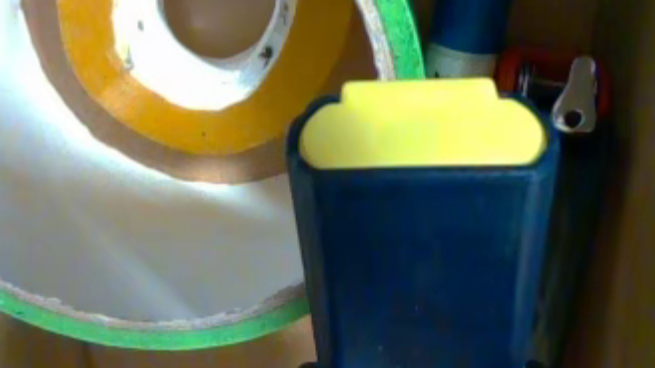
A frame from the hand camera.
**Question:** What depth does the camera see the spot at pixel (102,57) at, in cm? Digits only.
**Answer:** 13.3

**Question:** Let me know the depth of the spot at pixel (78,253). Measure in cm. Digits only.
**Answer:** 12.9

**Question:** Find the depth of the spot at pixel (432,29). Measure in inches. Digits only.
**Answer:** 5.1

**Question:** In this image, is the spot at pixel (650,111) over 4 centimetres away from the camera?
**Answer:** yes

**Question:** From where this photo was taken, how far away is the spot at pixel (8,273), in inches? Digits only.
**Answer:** 4.6

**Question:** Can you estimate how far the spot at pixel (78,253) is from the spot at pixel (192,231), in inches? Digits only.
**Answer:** 0.9

